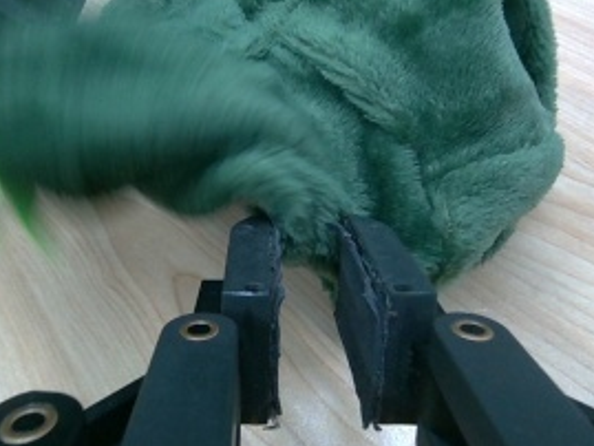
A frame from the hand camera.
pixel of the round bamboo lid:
Not in the image.
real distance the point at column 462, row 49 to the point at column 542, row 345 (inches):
3.4
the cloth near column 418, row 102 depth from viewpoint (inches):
4.5
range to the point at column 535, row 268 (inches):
6.2
